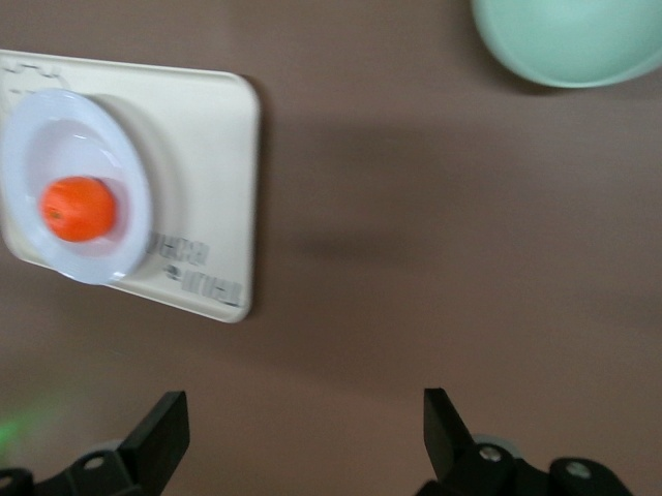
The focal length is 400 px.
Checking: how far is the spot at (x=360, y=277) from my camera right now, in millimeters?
I'd say 396 millimeters.
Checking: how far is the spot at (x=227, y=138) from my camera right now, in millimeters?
Close to 400 millimeters.
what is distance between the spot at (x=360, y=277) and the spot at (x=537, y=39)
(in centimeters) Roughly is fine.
My estimate is 24 centimeters.
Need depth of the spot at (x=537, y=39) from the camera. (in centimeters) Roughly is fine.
I'd say 28 centimeters.
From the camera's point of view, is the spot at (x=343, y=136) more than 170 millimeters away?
yes
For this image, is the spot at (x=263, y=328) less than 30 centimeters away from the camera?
no
